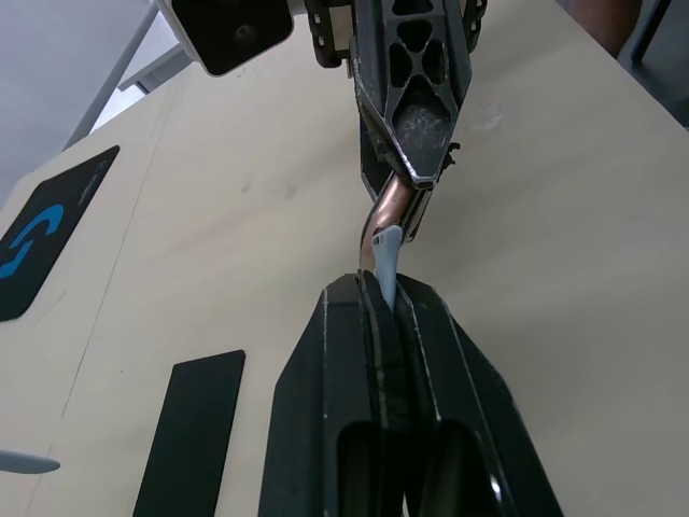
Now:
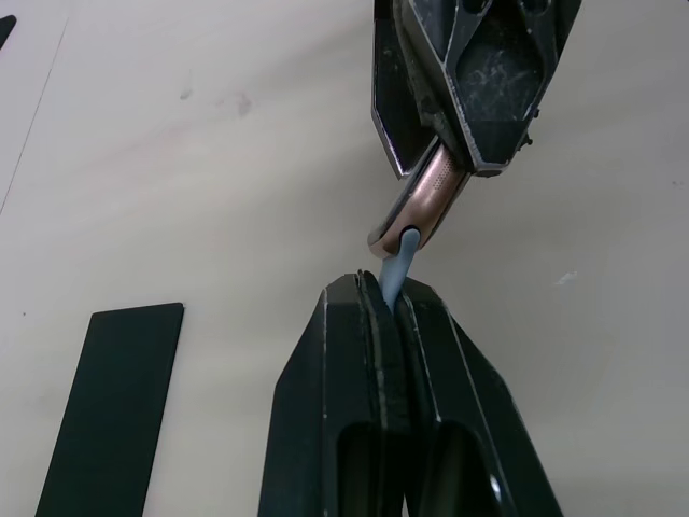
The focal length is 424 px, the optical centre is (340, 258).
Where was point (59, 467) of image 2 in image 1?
[145, 494]
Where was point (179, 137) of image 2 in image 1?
[240, 221]
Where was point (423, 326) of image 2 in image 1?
on the gripper
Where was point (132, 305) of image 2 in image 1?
[204, 356]
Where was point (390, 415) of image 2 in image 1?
on the gripper
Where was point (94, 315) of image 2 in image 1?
[175, 365]
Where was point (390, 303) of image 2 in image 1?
on the gripper
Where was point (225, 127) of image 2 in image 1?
[276, 209]
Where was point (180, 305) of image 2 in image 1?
[242, 352]
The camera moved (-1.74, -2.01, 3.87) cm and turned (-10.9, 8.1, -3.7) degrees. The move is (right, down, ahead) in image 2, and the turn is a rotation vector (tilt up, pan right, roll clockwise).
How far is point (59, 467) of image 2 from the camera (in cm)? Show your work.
Match in image 1: (145, 494)
Lens distortion: small
Corrected for the turn = (145, 494) rotated by (10.9, -8.1, 3.7) degrees = (74, 397)
Disparity in y = 397 - 467 = -70 px
Pixels from centre = 397 - 258 = 139 px
Depth = (focal length * move down - pixels from centre * move ahead) / disparity = (424 * (-2.01) - 139 * 3.87) / (-70) = (-852.24 - 537.93) / (-70) = -1390.17 / (-70) = 19.9 cm
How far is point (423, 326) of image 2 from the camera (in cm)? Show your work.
Match in image 1: it moves with the camera, so can't triangulate
Depth ≈ 6.9 cm
